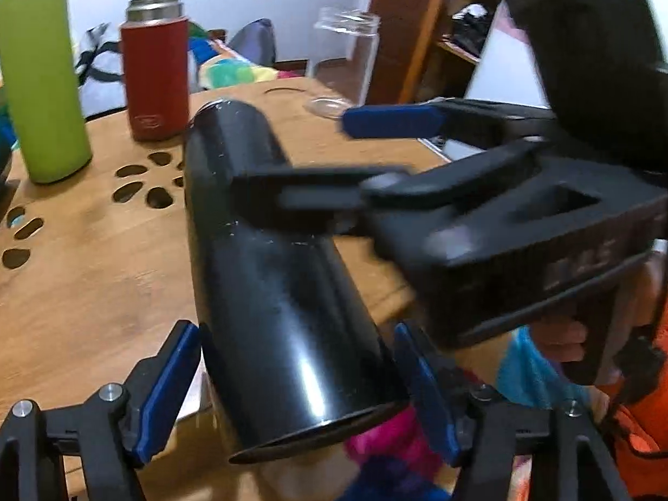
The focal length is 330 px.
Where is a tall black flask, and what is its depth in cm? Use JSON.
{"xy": [267, 281], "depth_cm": 10.0}
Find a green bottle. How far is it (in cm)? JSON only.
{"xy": [39, 80], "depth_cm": 16.2}
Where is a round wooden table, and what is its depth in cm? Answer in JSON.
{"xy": [45, 281], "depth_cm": 15.5}
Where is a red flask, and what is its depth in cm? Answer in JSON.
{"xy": [156, 64], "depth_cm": 22.2}
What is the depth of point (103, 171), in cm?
23.4
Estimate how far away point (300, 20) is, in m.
1.916
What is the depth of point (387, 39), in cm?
206.3
